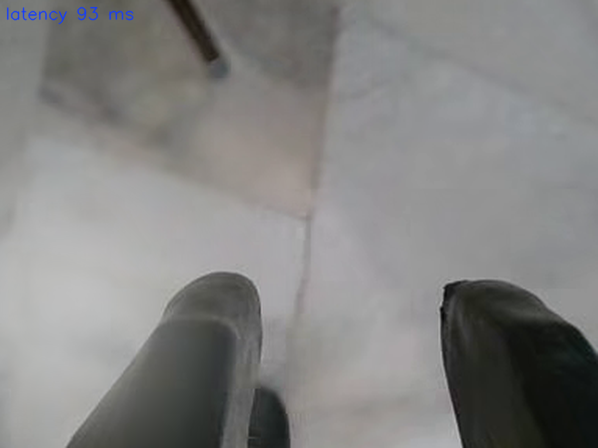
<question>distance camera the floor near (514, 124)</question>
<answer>Roughly 0.677 meters.</answer>
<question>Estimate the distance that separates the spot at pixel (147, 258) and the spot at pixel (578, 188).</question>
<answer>Roughly 0.463 meters in a straight line.</answer>
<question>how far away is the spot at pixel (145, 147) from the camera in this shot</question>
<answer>It's roughly 0.669 meters from the lens.</answer>
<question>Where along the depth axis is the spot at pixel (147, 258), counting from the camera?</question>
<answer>Estimated at 0.654 meters.</answer>
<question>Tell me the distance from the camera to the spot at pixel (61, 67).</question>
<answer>0.682 meters.</answer>
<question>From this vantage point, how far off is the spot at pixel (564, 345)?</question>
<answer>The camera is 0.069 meters from the spot at pixel (564, 345).</answer>
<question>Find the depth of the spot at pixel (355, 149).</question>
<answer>Depth: 0.670 meters.</answer>
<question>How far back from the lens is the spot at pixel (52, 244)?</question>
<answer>Its depth is about 0.656 meters.</answer>
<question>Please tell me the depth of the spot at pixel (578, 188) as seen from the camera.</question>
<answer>The depth is 0.671 meters.</answer>
